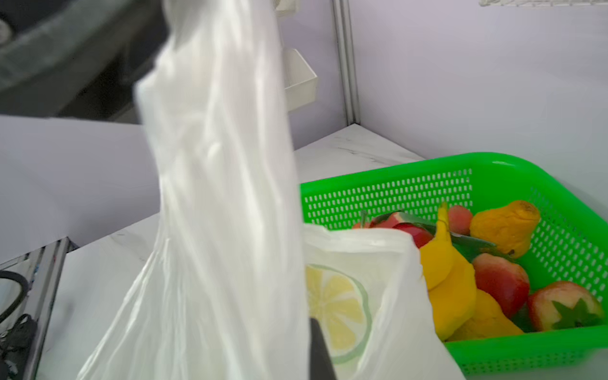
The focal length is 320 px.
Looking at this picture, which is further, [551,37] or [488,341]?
[551,37]

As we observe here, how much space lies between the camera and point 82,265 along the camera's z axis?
60.8 centimetres

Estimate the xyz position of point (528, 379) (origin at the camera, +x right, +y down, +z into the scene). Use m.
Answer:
(0.216, 0.168, 0.341)

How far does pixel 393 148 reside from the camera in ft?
2.347

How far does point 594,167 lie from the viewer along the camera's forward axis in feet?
1.374

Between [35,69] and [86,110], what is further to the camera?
[86,110]

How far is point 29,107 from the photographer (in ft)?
0.255

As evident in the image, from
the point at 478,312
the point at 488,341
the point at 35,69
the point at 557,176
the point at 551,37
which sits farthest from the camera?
the point at 557,176

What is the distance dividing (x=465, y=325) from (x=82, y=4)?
1.173ft

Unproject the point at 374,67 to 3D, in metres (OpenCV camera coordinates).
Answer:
(0.161, -0.267, 0.722)

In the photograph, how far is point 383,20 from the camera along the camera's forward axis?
0.638 m

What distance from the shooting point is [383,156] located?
0.700 m

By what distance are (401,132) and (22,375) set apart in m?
0.742

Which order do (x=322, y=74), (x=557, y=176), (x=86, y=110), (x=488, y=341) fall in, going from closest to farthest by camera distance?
(x=86, y=110) → (x=488, y=341) → (x=557, y=176) → (x=322, y=74)

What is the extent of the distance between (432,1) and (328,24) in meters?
0.278

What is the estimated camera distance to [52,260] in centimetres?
64.1

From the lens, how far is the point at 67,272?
604 millimetres

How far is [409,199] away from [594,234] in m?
0.204

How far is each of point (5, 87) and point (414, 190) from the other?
476 millimetres

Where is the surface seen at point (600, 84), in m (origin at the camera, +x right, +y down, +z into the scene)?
(0.344, -0.116, 0.376)

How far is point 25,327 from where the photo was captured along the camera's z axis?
0.485 metres

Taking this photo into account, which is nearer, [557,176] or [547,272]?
[547,272]

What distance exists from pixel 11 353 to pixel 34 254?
260 millimetres
